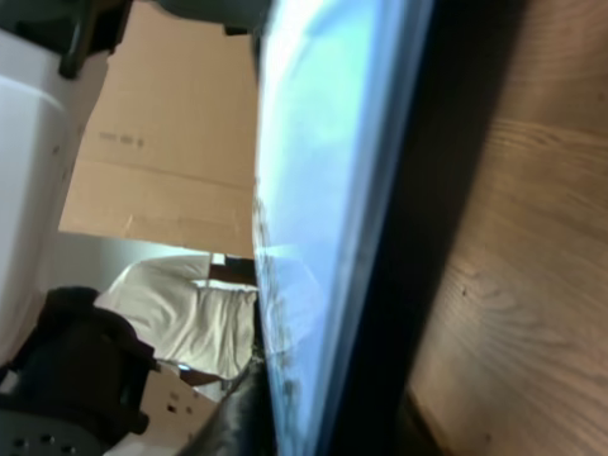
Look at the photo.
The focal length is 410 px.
As for the point at (44, 165) and the point at (594, 376), the farther away is the point at (594, 376).
Relative to the camera, the point at (171, 161) sits at a depth of forty-three inches.
Between the point at (478, 251) and the point at (587, 370), the one more in the foreground is the point at (587, 370).
In this image, the depth of the point at (488, 167) is roughly eighteen inches.
